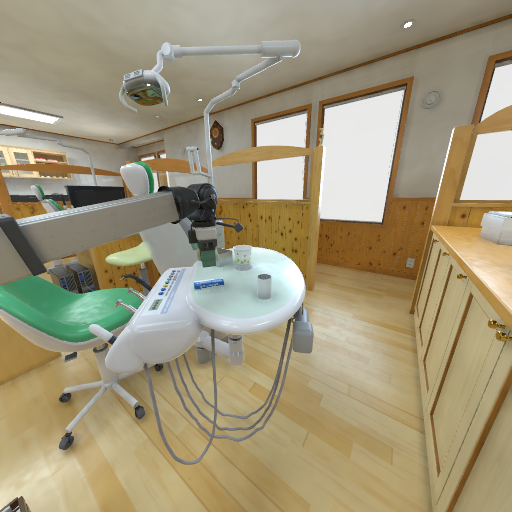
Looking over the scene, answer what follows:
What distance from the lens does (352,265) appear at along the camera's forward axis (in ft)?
9.964

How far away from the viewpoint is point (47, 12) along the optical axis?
1701mm

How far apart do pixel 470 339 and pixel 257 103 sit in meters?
3.859

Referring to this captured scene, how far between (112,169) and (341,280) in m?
6.994

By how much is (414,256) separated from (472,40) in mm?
2172

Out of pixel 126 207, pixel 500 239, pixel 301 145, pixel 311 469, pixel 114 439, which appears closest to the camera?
pixel 126 207

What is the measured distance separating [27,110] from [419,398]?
644.3cm

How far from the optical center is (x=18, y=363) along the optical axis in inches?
50.19

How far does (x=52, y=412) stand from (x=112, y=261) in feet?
3.126

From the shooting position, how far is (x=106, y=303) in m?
1.021

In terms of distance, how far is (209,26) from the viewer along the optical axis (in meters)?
1.861

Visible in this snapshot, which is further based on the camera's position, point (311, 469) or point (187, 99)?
point (187, 99)

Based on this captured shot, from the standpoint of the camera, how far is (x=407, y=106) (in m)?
2.270

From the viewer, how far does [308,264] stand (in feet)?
7.553

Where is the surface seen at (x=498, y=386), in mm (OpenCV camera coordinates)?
(581, 313, 481)

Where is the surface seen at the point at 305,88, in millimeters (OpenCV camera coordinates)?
(697, -2358, 2830)

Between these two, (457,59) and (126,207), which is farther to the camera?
(457,59)

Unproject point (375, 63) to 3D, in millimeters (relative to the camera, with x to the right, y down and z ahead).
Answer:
(1399, -2253, 2353)

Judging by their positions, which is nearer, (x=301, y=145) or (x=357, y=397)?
(x=357, y=397)

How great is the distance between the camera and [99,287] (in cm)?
191.1

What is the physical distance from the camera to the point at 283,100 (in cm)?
303.7

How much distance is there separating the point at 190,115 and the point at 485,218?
456.9 centimetres

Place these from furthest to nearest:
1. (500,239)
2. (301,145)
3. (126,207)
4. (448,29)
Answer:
(301,145)
(448,29)
(500,239)
(126,207)
